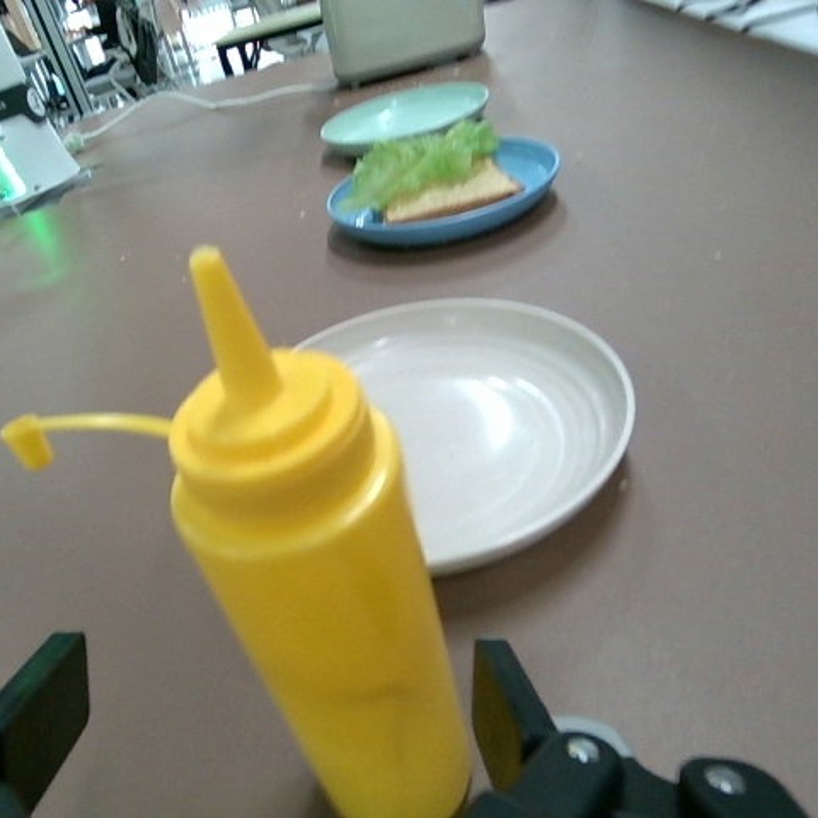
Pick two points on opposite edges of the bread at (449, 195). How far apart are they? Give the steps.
Real size ~ 10.4 cm
Edge pixels: (387, 221), (504, 174)
Apparent size = sqrt((504 - 387)**2 + (221 - 174)**2) = 126 px
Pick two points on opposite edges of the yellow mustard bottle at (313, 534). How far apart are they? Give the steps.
Real size ~ 4.0 cm
Edge pixels: (198, 562), (409, 512)
Apparent size = sqrt((409 - 198)**2 + (562 - 512)**2) = 217 px
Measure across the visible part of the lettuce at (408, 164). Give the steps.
Real size ~ 13.6 cm
Edge pixels: (353, 185), (494, 134)
Apparent size = sqrt((494 - 353)**2 + (185 - 134)**2) = 150 px
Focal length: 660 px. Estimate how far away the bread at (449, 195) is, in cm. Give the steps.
Distance from the camera = focal length * real size / apparent size = 660 * 10.4 / 126 = 54.5 cm
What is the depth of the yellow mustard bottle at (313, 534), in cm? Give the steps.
Distance from the camera = focal length * real size / apparent size = 660 * 4.0 / 217 = 12.2 cm
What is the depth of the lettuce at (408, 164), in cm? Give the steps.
Distance from the camera = focal length * real size / apparent size = 660 * 13.6 / 150 = 59.8 cm
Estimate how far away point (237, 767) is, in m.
0.223
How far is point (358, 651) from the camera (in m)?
0.133
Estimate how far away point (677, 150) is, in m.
0.547
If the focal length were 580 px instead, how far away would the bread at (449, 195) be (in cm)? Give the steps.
Distance from the camera = focal length * real size / apparent size = 580 * 10.4 / 126 = 47.9 cm
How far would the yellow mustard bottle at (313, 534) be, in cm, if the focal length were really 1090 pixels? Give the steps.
Distance from the camera = focal length * real size / apparent size = 1090 * 4.0 / 217 = 20.1 cm
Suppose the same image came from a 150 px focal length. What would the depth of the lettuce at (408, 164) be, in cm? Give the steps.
Distance from the camera = focal length * real size / apparent size = 150 * 13.6 / 150 = 13.6 cm
